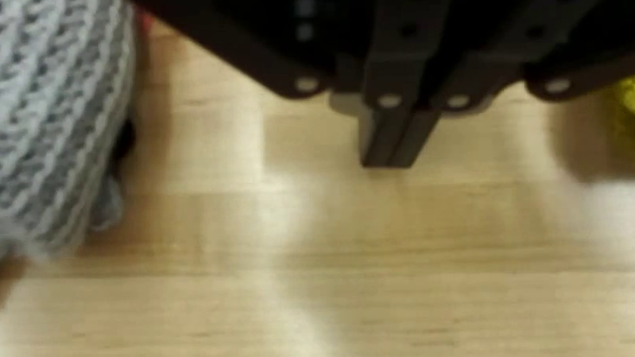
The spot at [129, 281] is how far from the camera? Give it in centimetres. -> 18.2 cm
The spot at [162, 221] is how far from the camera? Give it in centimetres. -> 18.4 cm
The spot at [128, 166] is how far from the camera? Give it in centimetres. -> 18.5 cm
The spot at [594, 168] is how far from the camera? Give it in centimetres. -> 18.3 cm
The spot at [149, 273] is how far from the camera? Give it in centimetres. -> 18.2 cm
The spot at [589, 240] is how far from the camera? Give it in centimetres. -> 18.1 cm
